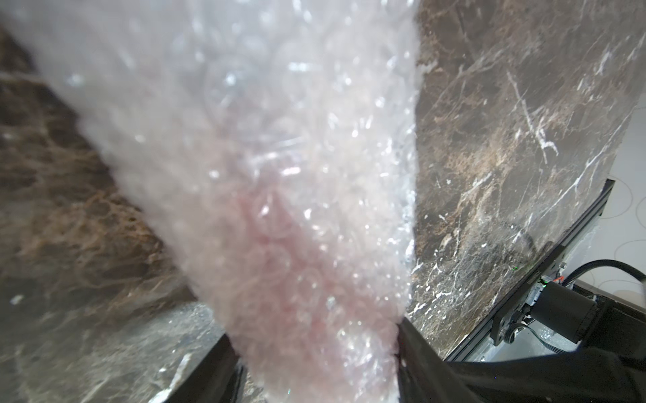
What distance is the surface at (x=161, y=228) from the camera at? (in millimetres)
84 millimetres

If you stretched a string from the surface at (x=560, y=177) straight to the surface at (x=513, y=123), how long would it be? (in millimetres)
180 millimetres

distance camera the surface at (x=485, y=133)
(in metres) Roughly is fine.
0.17 metres

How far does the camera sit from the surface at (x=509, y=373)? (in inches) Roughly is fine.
4 inches

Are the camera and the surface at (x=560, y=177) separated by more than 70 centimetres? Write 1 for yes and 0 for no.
0

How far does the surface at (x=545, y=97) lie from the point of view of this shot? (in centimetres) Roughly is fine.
20 centimetres

